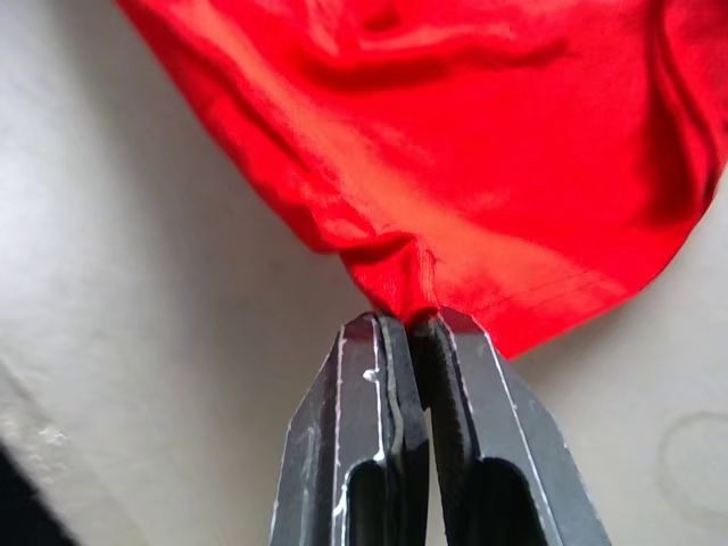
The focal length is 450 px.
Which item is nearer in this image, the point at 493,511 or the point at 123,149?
the point at 493,511

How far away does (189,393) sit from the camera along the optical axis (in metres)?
0.19

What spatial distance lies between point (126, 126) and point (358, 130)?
0.356 ft

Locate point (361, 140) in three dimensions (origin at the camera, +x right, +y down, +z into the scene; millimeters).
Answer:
(-1, -51, 173)

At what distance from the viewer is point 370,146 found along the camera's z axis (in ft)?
0.57

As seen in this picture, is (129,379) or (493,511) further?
(129,379)

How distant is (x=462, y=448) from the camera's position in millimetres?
61

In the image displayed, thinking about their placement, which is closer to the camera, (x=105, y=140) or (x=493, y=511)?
(x=493, y=511)

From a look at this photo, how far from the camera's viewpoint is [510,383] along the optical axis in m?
0.07

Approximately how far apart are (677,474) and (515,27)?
20.0 cm

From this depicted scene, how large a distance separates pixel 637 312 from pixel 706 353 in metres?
0.04

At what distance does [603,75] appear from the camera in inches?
7.73

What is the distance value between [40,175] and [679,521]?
1.032 feet

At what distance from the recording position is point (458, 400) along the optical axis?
0.07 m

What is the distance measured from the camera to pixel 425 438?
64mm

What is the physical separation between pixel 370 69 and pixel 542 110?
77 mm

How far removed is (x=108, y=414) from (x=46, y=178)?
11.0 cm

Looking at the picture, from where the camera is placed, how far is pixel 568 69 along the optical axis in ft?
0.64

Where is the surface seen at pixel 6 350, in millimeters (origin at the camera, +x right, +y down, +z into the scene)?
(-158, 35, 195)

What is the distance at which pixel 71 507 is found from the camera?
19.1 centimetres

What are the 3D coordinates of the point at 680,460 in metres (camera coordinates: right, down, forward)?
(0.132, 0.079, 0.183)
